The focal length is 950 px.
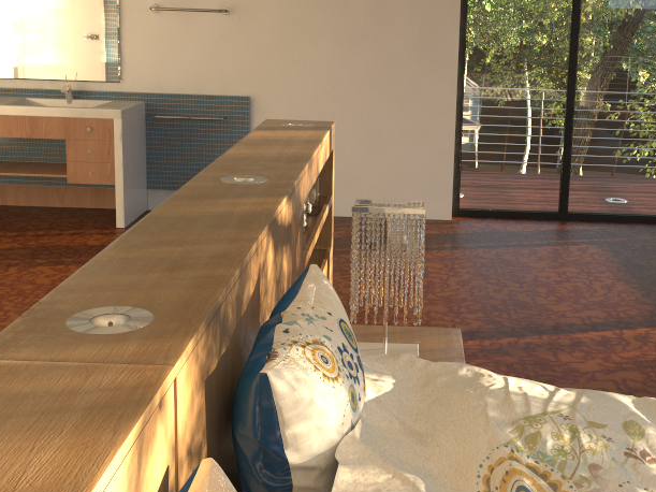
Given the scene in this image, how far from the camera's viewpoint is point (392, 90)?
6476 millimetres

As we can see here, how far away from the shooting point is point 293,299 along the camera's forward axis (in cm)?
212

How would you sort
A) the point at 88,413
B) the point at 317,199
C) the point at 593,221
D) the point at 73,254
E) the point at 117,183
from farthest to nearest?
the point at 593,221 → the point at 117,183 → the point at 73,254 → the point at 317,199 → the point at 88,413

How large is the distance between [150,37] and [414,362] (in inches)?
189

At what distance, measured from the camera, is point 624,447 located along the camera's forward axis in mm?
1906

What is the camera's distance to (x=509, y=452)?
1.79 m

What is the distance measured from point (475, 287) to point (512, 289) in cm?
20

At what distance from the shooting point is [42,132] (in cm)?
620

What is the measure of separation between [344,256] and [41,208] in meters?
2.39

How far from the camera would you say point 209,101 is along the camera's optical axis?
6.59 meters

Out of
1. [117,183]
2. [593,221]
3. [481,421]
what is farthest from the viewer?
[593,221]

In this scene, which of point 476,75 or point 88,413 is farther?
point 476,75

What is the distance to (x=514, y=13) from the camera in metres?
6.37

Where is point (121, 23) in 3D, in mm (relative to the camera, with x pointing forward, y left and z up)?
(6526, 1395, 1517)

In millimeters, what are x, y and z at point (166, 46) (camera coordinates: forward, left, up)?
(6540, 1095, 1363)

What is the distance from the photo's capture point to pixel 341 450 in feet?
5.87

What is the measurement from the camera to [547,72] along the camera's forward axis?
21.2ft

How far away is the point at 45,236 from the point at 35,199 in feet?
2.96

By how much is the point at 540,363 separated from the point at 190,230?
2.26m

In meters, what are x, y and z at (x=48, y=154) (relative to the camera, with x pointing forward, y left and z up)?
(6.78, 1.93, 0.64)

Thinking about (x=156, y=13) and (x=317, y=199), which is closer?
(x=317, y=199)

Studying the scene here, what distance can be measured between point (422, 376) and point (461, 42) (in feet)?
15.1
